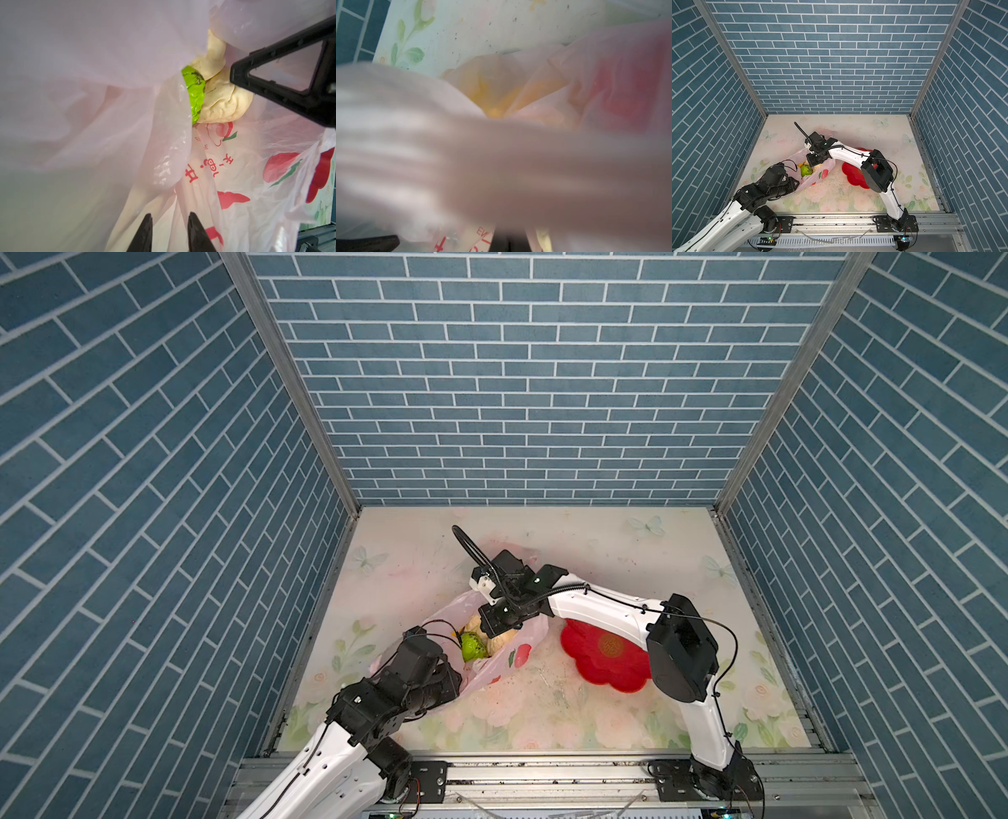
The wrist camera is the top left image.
In the wrist camera view, aligning the jaws with the cream ball at (221, 102) takes a move of 65 millimeters to the right and 47 millimeters up.
The fingertips would draw even with the cream ball at (221, 102) after a forward move of 107 millimeters.
